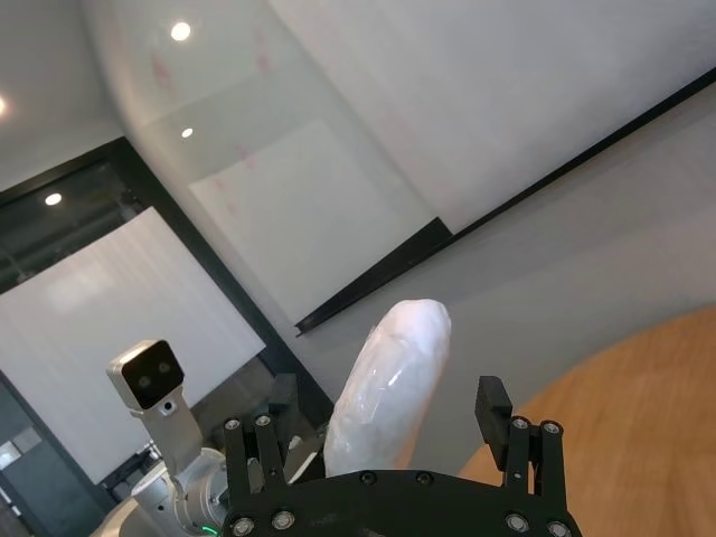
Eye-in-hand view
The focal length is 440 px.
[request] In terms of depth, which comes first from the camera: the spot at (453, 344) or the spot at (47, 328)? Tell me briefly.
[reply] The spot at (453, 344), I think.
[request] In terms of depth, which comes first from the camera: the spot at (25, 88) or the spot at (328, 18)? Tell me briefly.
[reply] The spot at (328, 18), I think.
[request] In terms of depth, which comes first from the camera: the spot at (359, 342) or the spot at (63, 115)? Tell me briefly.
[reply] The spot at (359, 342), I think.
